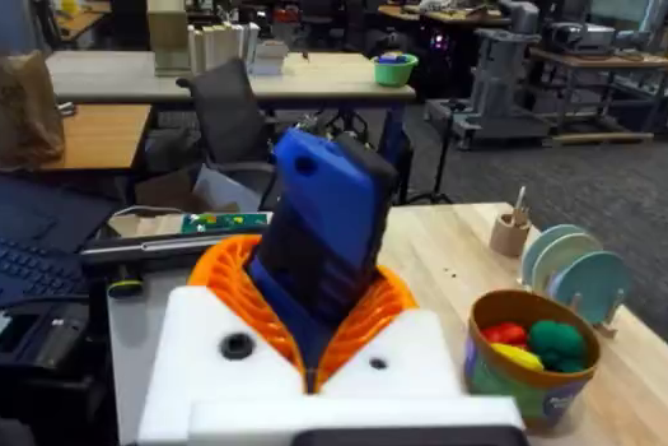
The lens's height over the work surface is 429 mm.
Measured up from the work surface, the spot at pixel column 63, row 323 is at 194 mm.
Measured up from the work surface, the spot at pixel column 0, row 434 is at 125 mm.
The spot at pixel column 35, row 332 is 191 mm above the work surface.
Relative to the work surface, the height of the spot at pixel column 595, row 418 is 0 mm.
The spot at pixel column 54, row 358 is 189 mm above the work surface.
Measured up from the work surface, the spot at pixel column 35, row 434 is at 122 mm.
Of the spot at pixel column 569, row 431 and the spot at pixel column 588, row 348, the spot at pixel column 569, row 431 is lower.
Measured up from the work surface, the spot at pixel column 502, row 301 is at 86 mm.
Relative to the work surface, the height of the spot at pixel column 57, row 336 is 192 mm.
